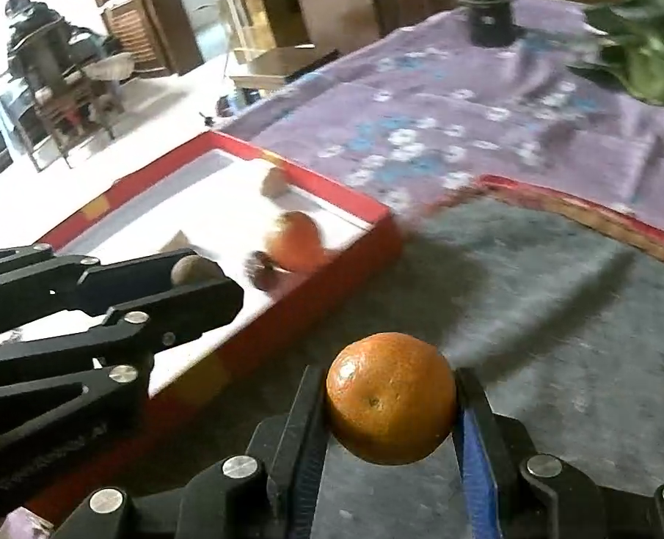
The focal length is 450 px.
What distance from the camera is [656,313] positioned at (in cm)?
18.4

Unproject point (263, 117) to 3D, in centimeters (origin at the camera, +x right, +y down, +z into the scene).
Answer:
(-7.5, -15.9, 45.6)

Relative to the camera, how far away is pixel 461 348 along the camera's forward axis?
0.21 m

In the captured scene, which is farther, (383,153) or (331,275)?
(383,153)

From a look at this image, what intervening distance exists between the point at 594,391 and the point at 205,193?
32.2 cm

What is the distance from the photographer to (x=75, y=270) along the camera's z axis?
15.1 centimetres

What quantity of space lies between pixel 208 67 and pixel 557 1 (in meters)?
3.37

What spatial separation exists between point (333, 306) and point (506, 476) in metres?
0.17

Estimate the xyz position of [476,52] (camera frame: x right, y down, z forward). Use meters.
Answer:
(0.165, -0.257, 0.469)

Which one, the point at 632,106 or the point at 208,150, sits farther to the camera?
the point at 208,150

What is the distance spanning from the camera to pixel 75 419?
87mm

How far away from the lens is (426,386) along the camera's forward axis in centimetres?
10.1

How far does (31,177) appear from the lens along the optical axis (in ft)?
9.60

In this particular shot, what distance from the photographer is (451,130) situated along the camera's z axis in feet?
1.16

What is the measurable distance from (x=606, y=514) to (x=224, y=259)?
0.27m

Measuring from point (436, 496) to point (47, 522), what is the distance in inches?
7.88

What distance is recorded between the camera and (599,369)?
0.584 feet

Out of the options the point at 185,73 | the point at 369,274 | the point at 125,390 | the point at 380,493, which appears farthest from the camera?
the point at 185,73

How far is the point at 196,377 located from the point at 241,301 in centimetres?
6.3

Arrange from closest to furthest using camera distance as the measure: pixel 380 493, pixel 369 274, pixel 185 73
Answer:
pixel 380 493 → pixel 369 274 → pixel 185 73

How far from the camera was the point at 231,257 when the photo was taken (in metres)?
0.30

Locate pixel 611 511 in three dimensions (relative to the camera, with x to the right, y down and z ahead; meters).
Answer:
(0.048, 0.043, 0.060)

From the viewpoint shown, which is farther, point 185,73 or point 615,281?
point 185,73
